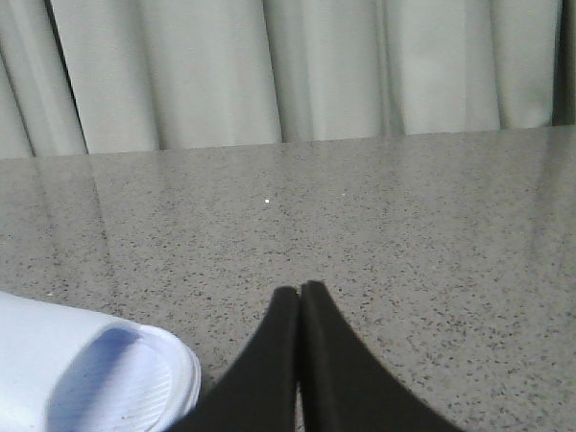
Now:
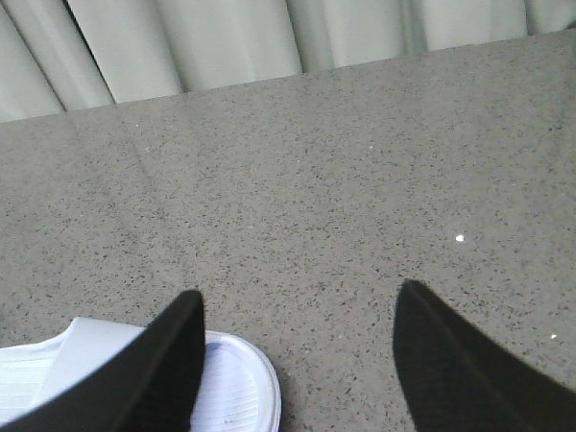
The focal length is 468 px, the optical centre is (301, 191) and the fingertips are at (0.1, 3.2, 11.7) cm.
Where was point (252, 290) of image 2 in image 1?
[191, 302]
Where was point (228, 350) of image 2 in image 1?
[146, 343]
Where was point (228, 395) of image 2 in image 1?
[133, 392]
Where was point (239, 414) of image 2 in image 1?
[142, 409]
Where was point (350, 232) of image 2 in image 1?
[314, 257]
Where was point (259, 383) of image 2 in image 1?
[175, 377]
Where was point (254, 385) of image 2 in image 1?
[169, 381]
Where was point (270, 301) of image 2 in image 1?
[210, 313]
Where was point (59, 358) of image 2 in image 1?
out of view
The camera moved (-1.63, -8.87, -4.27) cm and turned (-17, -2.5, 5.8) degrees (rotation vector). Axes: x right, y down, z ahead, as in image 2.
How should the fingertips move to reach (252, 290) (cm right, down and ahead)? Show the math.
Same point in image 1: (191, 302)
Lens distortion: small
Corrected for the turn = (191, 302) rotated by (17, 2.5, -5.8) degrees = (220, 170)
Shift in y = 170 − 290 = -120 px
Pixels from centre = 170 − 191 = -21 px
Depth = (focal length × move down − pixels from centre × move ahead) / shift = (468 × (-8.87) − (-21) × (-4.27)) / (-120) = (-4151.16 − 89.67) / (-120) = -4240.83 / (-120) = 35.3 cm
Right of the camera = (x − centre x) × depth / focal length = (252 − 301) × 35.3 / 468 = -3.7 cm
Down from the camera = (y − centre y) × depth / focal length = (290 − 191) × 35.3 / 468 = 7.5 cm
Offset = (right, down, depth) − fingertips = (-3.7, 7.5, 35.3) − (0.1, 3.2, 11.7) = (-3.8, 4.3, 23.6) cm
Between the fingers? no
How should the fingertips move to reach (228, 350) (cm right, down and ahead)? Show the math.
Same point in image 1: (146, 343)
Lens distortion: small
Corrected for the turn = (146, 343) rotated by (17, 2.5, -5.8) degrees = (184, 211)
Shift in y = 211 − 350 = -139 px
Pixels from centre = 211 − 191 = 20 px
Depth = (focal length × move down − pixels from centre × move ahead) / shift = (468 × (-8.87) − 20 × (-4.27)) / (-139) = (-4151.16 − (-85.4)) / (-139) = -4065.76 / (-139) = 29.3 cm
Right of the camera = (x − centre x) × depth / focal length = (228 − 301) × 29.3 / 468 = -4.6 cm
Down from the camera = (y − centre y) × depth / focal length = (350 − 191) × 29.3 / 468 = 10.0 cm
Offset = (right, down, depth) − fingertips = (-4.6, 10.0, 29.3) − (0.1, 3.2, 11.7) = (-4.7, 6.8, 17.6) cm
Between the fingers? no
